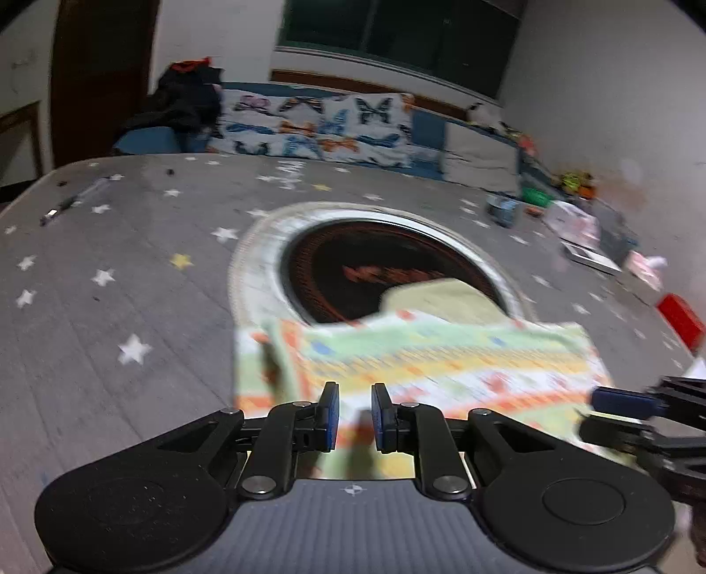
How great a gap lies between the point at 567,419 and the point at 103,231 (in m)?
0.47

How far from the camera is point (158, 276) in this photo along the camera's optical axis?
242mm

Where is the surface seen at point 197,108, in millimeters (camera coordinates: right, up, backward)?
(-750, 961, -1213)

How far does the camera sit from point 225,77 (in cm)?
151.2

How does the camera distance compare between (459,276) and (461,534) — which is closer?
(461,534)

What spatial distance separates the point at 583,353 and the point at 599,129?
2313 millimetres

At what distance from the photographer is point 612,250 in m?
1.41

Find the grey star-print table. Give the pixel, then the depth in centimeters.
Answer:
[131, 273], 23.7 centimeters

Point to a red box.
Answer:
(680, 315)

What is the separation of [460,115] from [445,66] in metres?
0.68

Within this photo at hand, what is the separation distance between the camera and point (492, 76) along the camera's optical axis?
2.33 meters

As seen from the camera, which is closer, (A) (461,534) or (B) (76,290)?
(A) (461,534)

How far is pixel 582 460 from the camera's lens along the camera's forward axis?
58mm

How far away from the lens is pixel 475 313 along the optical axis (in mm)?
290

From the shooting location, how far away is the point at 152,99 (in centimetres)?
109.5

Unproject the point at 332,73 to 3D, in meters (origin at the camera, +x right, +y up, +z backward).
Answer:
(-0.168, 1.779, -1.996)

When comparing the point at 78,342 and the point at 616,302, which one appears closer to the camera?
the point at 78,342

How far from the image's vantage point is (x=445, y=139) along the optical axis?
190.0 centimetres

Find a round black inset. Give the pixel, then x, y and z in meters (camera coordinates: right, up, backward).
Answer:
(374, 269), at (0.019, 0.042, -0.323)

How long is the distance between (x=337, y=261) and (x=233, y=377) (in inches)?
6.53
